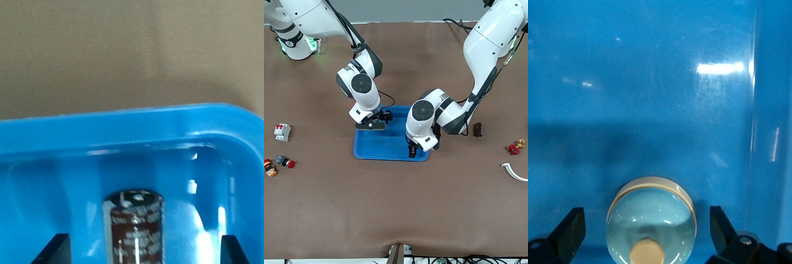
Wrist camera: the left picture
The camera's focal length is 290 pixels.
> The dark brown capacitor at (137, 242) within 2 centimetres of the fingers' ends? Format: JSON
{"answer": false}
